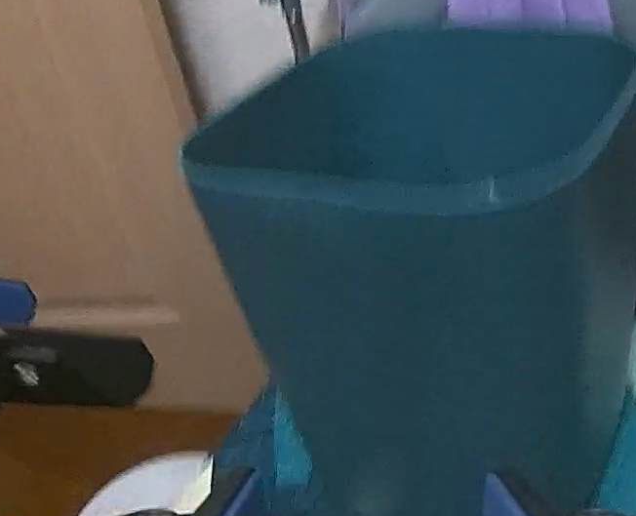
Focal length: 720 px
Straight-line distance, the surface at (414, 435) to the surface at (516, 136)? Measure in inches. No need to be exact.

Approximately 9 inches

what is distance of the surface at (477, 69) to the camera
Measure in inches. No need to be exact.

Approximately 19 inches

Please report the distance between the lens and the surface at (414, 435). Measure in inches. No need to be exact.

Approximately 15 inches

How far would I have to move to get from the surface at (210, 195) to the surface at (477, 69) in a straight line? Measure in inches. No need to be exact.

Approximately 9 inches

Is the surface at (251, 71) in excess of 20 inches from the lens? Return a boolean.

True

Camera-wise, the surface at (626, 111) or the surface at (516, 136), which is closer?

The surface at (626, 111)

is the surface at (476, 263) closer than 5 inches to the camera
Return a boolean.

False

Give an estimate of the distance between the surface at (626, 111) and the surface at (476, 263). Measure in inches. No need to be exact.

Approximately 4 inches

